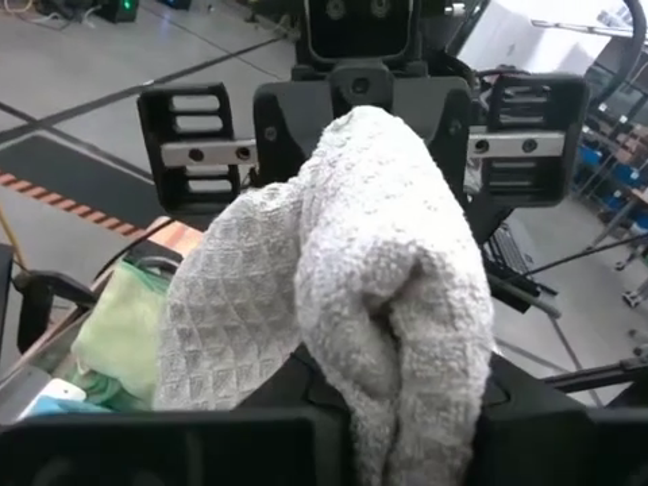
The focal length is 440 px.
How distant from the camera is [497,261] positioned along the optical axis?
993 mm

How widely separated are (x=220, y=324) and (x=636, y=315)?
202.49 inches

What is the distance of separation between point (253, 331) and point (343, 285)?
0.06 meters

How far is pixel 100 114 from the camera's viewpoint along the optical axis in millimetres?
2649

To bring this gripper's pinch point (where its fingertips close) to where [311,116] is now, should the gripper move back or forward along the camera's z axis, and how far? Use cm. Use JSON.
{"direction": "forward", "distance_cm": 5.8}

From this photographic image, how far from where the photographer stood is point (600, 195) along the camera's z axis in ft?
17.25

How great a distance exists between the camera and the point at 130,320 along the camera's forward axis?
1.355ft

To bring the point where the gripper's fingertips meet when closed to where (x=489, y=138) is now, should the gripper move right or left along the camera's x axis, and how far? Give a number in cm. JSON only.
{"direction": "right", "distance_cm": 5.7}

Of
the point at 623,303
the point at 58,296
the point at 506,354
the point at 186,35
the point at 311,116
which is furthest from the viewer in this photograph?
the point at 186,35

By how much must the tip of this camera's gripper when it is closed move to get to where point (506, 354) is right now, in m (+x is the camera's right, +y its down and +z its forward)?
(1.074, 0.642, 2.432)

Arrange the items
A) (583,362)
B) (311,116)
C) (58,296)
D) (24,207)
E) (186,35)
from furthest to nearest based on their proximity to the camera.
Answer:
(186,35)
(583,362)
(24,207)
(58,296)
(311,116)

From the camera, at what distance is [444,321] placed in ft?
0.21

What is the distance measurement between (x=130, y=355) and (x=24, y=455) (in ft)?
1.32

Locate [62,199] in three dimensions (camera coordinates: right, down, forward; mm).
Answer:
(-1128, -190, 1922)

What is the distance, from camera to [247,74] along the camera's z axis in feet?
14.63

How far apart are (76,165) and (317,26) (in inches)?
91.20

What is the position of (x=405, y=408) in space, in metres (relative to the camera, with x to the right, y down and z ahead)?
(0.012, 0.024, 0.064)

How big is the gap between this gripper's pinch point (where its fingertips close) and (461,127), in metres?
0.10

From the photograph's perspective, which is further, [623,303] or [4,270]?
[623,303]

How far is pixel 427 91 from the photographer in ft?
0.55

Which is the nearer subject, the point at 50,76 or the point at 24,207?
the point at 24,207

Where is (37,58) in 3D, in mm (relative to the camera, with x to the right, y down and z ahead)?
(-1824, -1174, 2836)

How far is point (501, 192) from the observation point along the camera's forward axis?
0.20 metres

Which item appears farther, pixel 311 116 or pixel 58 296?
pixel 58 296

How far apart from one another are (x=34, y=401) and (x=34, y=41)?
3.51 meters

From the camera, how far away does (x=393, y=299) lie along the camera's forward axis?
0.224 ft
